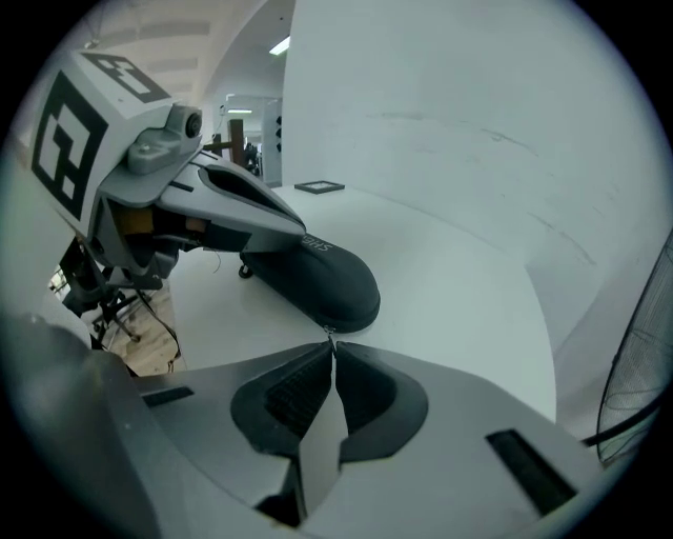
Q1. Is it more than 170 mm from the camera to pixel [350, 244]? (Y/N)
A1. Y

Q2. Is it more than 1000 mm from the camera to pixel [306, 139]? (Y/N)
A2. N

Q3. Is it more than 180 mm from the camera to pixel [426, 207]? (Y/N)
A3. Y

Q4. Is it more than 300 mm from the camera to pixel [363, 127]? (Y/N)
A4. Y

